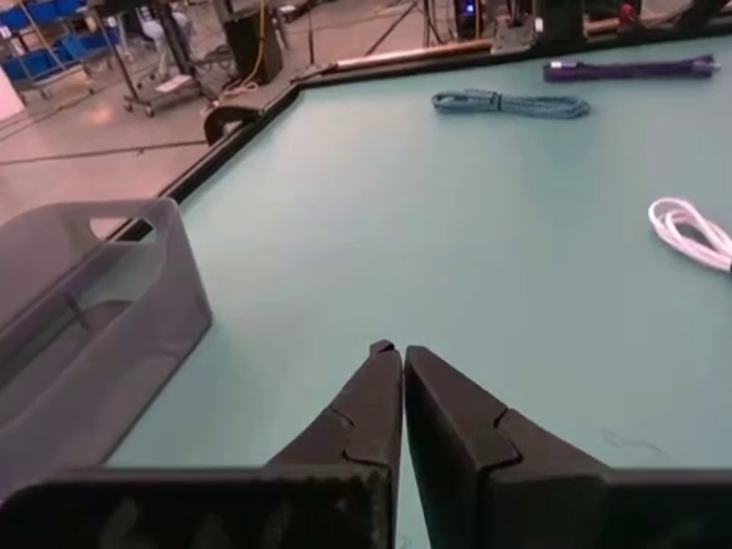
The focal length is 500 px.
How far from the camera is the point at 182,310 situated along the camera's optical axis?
0.291 meters

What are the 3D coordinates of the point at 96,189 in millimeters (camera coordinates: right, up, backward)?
(-1532, 481, -2768)

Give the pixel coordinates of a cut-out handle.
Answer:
(128, 231)

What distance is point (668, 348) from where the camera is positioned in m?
0.219

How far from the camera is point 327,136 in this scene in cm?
52.8

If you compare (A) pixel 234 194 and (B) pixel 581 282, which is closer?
(B) pixel 581 282

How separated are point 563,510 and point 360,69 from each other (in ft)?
2.352

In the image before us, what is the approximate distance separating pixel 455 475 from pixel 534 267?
23.6 cm

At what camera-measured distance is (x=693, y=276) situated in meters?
0.254

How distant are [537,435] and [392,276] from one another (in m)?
0.242

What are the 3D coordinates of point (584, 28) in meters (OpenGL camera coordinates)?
(0.272, 0.307, -0.617)

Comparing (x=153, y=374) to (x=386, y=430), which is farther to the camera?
(x=153, y=374)

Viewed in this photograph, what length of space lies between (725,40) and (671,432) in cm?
50.0

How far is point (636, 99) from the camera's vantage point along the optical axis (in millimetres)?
436

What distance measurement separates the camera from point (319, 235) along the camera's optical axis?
0.367 m

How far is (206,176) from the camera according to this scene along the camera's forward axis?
0.517 metres

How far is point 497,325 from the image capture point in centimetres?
25.4

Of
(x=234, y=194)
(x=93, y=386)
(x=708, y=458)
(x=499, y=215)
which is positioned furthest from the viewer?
(x=234, y=194)
